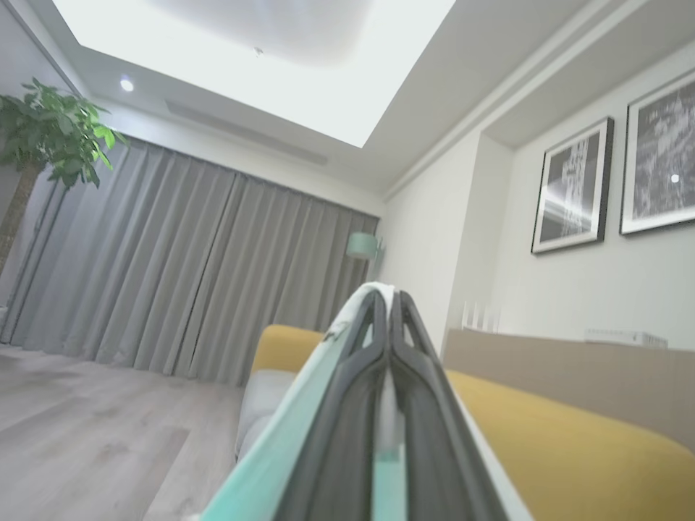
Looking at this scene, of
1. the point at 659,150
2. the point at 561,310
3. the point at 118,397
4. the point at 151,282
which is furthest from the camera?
the point at 151,282

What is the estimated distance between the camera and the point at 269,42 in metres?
2.50

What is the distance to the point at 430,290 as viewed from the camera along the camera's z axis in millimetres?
2283

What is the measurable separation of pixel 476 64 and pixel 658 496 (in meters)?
2.21

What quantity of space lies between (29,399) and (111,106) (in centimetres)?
271.7

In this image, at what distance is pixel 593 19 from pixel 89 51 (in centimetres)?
343.2

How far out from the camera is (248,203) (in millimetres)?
3753

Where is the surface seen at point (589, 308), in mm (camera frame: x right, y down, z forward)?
(1027, 203, 1385)

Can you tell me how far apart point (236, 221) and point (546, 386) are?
3.22 metres

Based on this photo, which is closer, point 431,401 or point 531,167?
point 431,401

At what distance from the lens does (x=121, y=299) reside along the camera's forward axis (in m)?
3.33

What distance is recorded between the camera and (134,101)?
3494 millimetres

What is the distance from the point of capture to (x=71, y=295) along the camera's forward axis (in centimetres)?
324.4

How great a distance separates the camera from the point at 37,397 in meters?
2.04

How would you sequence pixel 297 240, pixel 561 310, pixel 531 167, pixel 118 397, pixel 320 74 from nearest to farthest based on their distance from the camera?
pixel 561 310 < pixel 531 167 < pixel 118 397 < pixel 320 74 < pixel 297 240

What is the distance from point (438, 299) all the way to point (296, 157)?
2383 millimetres

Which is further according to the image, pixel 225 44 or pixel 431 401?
pixel 225 44

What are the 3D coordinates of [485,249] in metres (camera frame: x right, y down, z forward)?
(0.844, -0.071, 2.098)

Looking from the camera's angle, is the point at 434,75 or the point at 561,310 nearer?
the point at 561,310

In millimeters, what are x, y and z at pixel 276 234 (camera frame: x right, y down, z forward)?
(-722, -264, 3782)

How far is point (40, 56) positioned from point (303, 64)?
1.93m

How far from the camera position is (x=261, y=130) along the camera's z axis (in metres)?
3.45

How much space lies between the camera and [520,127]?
2.06 m
